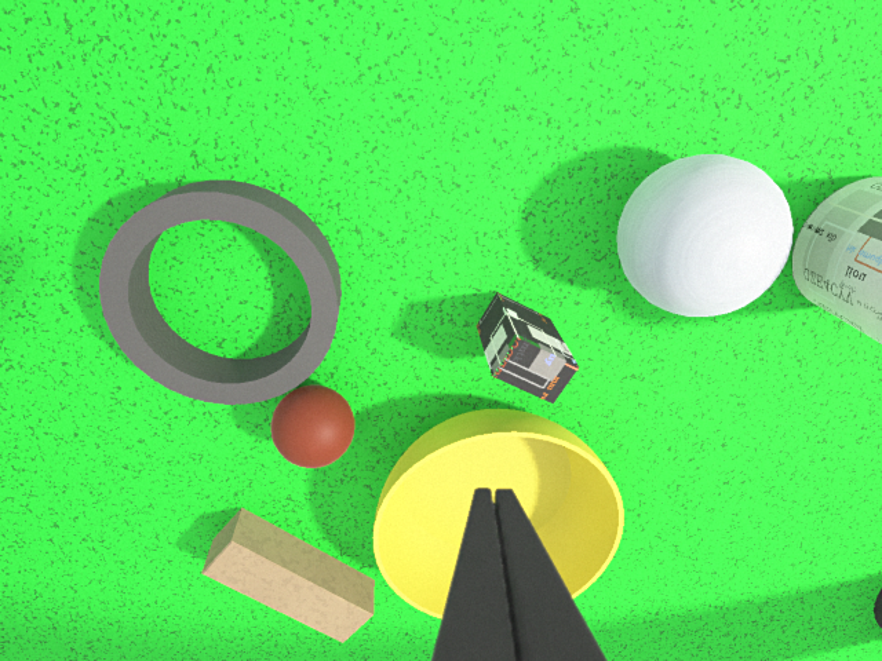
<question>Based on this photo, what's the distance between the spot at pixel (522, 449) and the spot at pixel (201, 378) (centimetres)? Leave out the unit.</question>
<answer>17</answer>
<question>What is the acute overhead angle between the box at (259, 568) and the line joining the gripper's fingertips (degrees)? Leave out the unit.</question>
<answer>40</answer>
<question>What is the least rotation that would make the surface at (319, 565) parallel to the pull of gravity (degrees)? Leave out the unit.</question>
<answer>0</answer>
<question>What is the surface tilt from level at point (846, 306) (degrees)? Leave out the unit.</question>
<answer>89</answer>
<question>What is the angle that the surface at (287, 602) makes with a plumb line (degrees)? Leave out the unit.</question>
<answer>90</answer>
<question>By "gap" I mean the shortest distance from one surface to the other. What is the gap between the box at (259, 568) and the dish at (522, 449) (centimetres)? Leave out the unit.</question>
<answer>4</answer>
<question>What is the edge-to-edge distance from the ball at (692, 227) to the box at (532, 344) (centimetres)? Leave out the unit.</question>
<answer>4</answer>
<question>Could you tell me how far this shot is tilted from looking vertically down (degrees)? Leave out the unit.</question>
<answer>26</answer>
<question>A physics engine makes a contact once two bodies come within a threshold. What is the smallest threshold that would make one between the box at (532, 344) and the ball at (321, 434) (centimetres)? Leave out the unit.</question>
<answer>7</answer>
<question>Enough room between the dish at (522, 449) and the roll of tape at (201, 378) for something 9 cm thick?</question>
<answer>no</answer>
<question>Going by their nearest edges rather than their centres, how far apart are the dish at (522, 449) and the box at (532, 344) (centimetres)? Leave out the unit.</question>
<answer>2</answer>
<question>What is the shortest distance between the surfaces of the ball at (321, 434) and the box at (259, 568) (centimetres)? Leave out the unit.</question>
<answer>6</answer>
